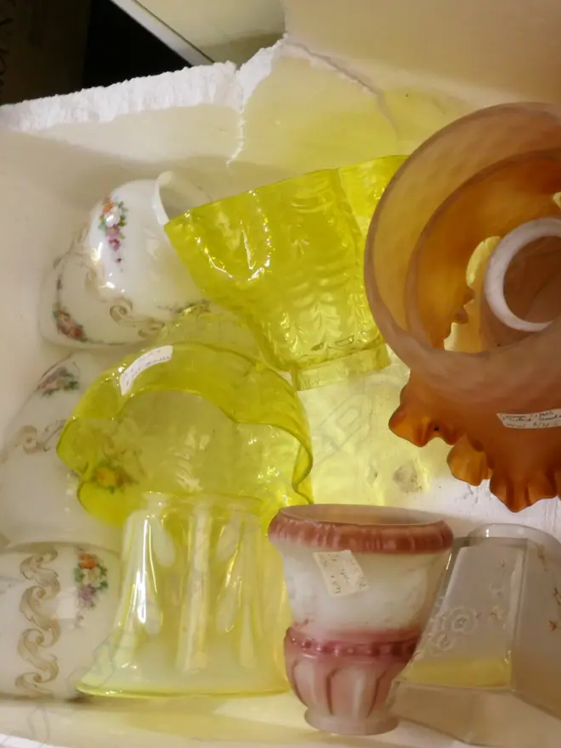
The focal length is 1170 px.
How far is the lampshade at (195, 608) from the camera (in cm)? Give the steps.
Edges: (79, 682), (286, 681)
Physical size ≈ 11.4 cm
Size in pixels = √((286 − 79)² + (682 − 681)²) = 207 px
Depth = focal length × physical size / size in pixels = 1170 × 11.4 / 207 = 64.4 cm
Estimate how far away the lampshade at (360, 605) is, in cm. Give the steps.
Edges: (360, 505), (360, 735)
Physical size ≈ 14.0 cm
Size in pixels = 735 − 505 = 230 px
Depth = focal length × physical size / size in pixels = 1170 × 14.0 / 230 = 71.2 cm
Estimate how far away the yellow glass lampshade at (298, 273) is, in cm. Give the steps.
Edges: (167, 226), (388, 363)
Physical size ≈ 14.8 cm
Size in pixels = √((388 − 167)² + (363 − 226)²) = 260 px
Depth = focal length × physical size / size in pixels = 1170 × 14.8 / 260 = 66.6 cm
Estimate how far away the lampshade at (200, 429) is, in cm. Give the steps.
Edges: (57, 447), (312, 447)
Physical size ≈ 15.1 cm
Size in pixels = 312 − 57 = 255 px
Depth = focal length × physical size / size in pixels = 1170 × 15.1 / 255 = 69.3 cm
